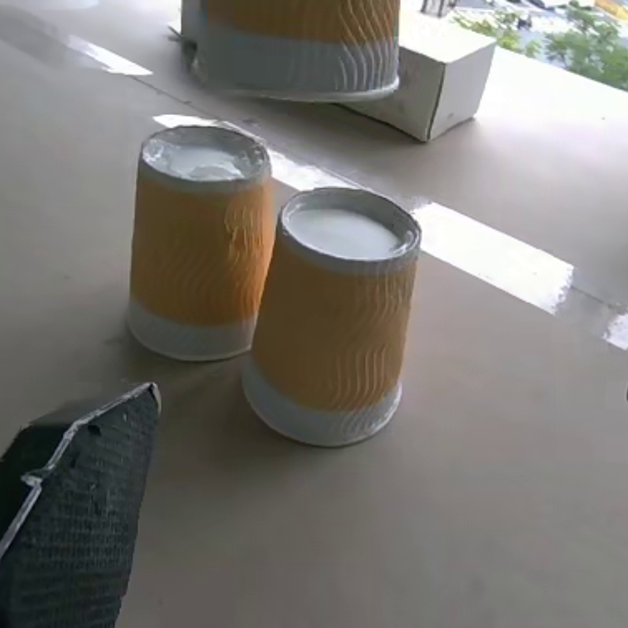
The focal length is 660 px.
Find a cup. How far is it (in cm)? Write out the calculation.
Pixel: (319, 377)
Edges: (314, 444), (345, 190)
Span in the image = sqrt((345 - 314)**2 + (444 - 190)**2) = 256 px
Actual span ~ 10.2 cm
Distance = focal length * actual span / span in the image = 660 * 10.2 / 256 = 26.3 cm
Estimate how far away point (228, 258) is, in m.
0.270
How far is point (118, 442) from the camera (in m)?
0.087
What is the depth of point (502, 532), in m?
0.243
